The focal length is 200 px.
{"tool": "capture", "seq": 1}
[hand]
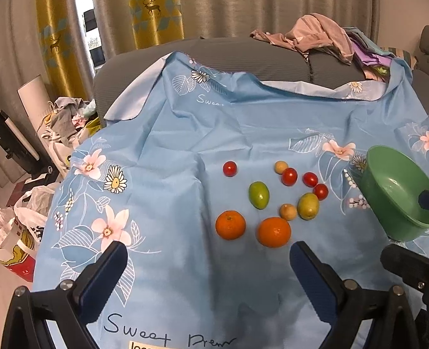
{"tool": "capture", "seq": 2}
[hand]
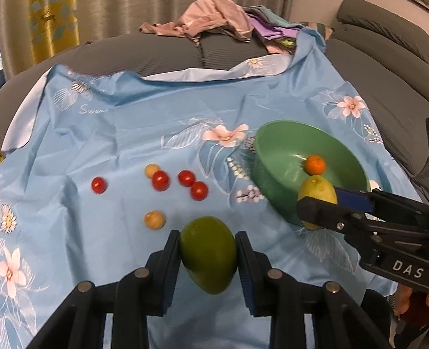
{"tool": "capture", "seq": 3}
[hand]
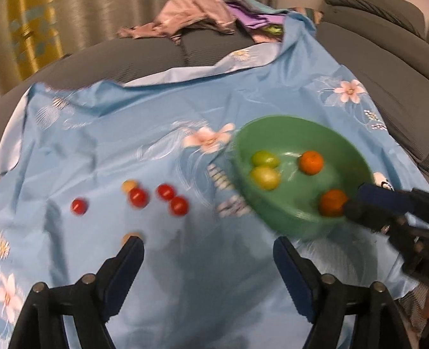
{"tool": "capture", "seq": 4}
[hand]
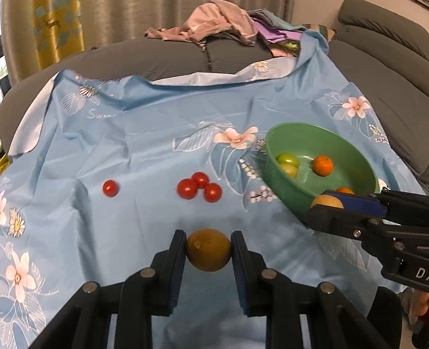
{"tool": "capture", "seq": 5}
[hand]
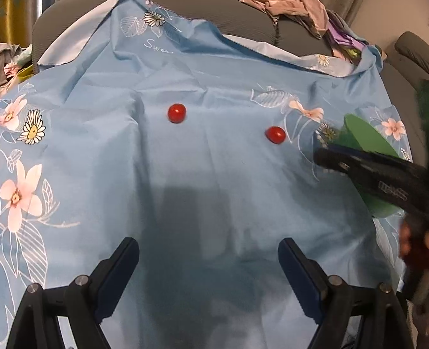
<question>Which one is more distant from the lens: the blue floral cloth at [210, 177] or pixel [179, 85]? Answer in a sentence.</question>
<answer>That would be pixel [179, 85].</answer>
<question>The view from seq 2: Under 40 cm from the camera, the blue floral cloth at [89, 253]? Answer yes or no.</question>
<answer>Yes.</answer>
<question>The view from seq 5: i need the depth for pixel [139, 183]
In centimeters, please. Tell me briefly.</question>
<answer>Around 17.2 cm.</answer>
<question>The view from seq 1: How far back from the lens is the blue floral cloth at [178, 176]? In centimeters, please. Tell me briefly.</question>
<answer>32.5 cm or so.</answer>
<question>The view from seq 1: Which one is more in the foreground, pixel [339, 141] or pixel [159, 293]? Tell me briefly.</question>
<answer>Should be pixel [159, 293].</answer>
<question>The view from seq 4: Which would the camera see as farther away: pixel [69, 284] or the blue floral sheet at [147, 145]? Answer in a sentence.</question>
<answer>That's the blue floral sheet at [147, 145].</answer>
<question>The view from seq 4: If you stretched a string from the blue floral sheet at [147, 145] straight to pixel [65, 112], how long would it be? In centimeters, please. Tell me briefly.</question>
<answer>Somewhere around 30.6 cm.</answer>
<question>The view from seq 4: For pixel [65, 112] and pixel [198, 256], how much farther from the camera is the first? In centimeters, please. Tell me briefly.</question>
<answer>30.0 cm, approximately.</answer>
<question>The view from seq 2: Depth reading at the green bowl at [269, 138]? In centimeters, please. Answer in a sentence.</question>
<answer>It's 34.2 cm away.</answer>
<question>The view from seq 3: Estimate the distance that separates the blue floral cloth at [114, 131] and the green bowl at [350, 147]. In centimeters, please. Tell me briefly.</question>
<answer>About 47.9 cm apart.</answer>
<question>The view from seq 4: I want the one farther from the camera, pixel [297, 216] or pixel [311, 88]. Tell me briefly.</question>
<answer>Pixel [311, 88], by depth.</answer>
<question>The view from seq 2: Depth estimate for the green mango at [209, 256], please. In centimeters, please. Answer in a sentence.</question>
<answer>The depth is 9.2 cm.</answer>
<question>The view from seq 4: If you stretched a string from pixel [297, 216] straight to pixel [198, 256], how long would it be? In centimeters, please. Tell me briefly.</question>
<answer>Around 20.0 cm, point to point.</answer>
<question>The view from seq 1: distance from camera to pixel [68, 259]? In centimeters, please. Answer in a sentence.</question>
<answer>Its depth is about 23.6 cm.</answer>
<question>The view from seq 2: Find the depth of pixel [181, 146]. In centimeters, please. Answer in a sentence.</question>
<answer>Its depth is about 36.3 cm.</answer>
